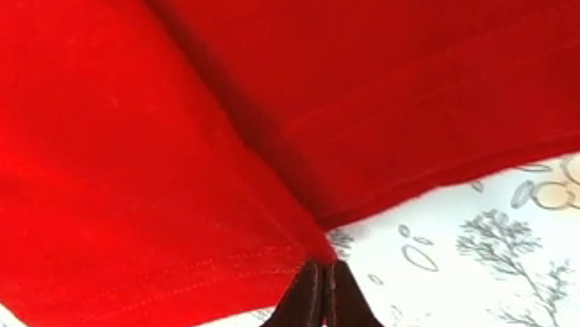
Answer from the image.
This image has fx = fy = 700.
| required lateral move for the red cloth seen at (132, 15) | Left |
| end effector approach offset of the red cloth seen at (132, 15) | 2cm |
